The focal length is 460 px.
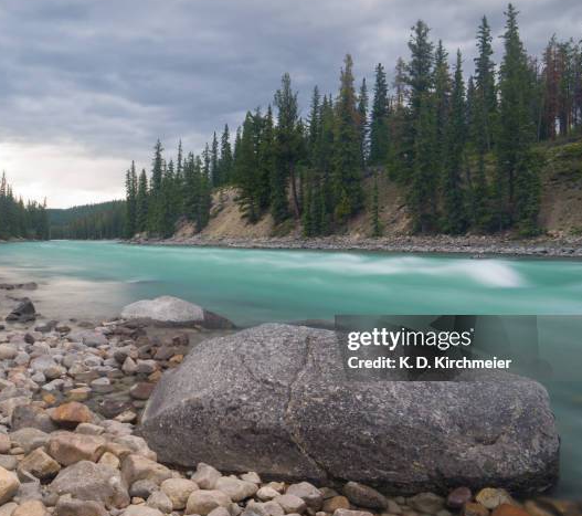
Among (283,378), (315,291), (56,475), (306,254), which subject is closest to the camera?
(56,475)

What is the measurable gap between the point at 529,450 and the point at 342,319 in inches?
83.7

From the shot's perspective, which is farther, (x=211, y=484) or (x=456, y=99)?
(x=456, y=99)

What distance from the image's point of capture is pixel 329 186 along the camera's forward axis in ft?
211

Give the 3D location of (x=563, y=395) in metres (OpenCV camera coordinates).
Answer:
(3.84, 1.93, 6.68)

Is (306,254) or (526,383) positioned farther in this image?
(306,254)

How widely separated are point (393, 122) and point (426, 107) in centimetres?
530

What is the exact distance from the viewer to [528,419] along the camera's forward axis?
4.63 m

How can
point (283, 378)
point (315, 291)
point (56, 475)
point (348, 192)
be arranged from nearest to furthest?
point (56, 475) → point (283, 378) → point (315, 291) → point (348, 192)

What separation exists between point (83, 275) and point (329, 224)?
40822 mm

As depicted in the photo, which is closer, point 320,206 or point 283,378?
point 283,378

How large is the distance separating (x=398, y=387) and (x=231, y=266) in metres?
25.9

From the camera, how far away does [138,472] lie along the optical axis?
13.7ft

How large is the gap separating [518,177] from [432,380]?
49.7 meters

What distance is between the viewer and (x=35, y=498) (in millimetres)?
3759

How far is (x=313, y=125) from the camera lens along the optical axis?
76.8 meters

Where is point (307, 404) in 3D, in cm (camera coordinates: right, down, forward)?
(16, 147, 466)

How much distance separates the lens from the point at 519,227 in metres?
46.9

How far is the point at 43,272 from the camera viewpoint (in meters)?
29.7

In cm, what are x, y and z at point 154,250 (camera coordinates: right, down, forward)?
(-1721, -98, 5713)

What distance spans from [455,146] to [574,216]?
15.6m

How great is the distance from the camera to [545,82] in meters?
79.4

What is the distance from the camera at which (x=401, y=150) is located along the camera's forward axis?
62.5m
